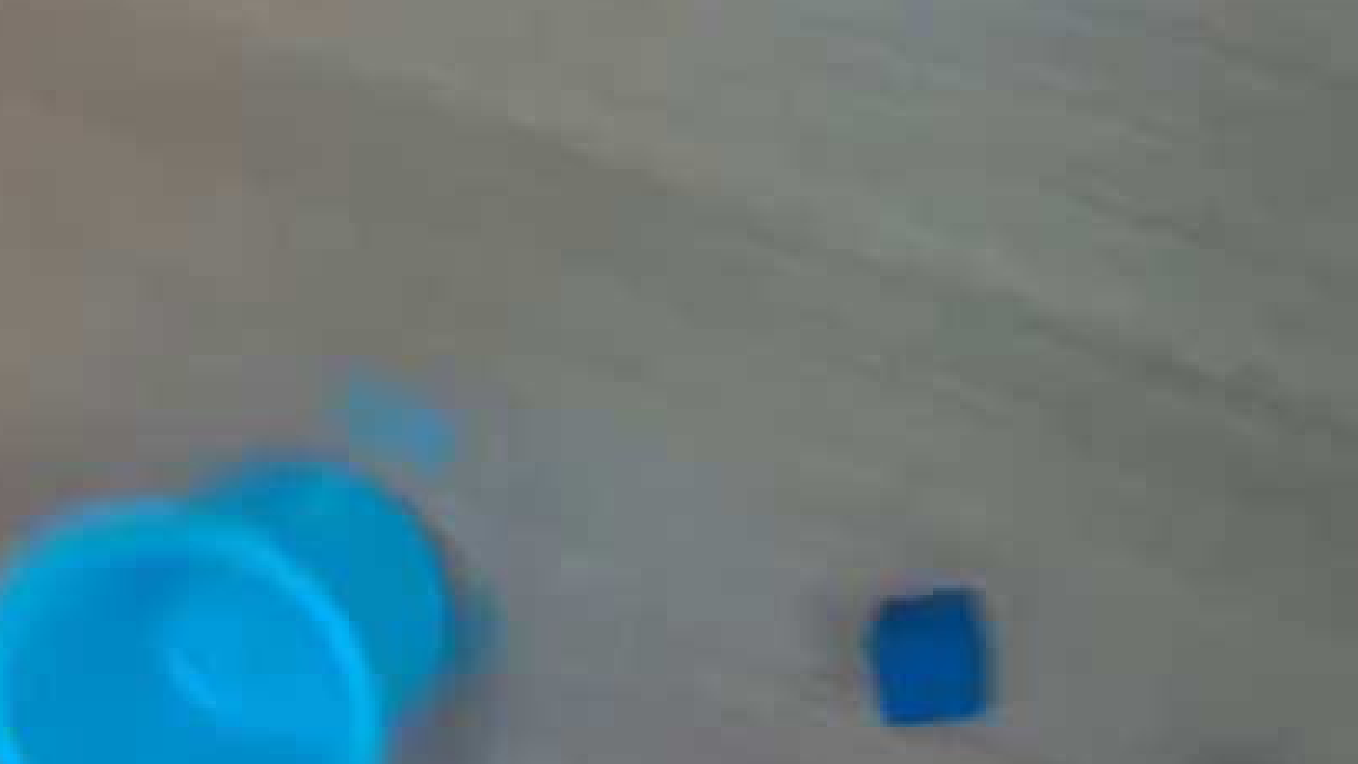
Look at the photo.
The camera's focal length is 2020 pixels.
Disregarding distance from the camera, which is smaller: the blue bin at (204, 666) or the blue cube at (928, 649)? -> The blue cube.
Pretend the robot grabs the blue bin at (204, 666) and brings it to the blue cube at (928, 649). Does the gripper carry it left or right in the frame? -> Right.
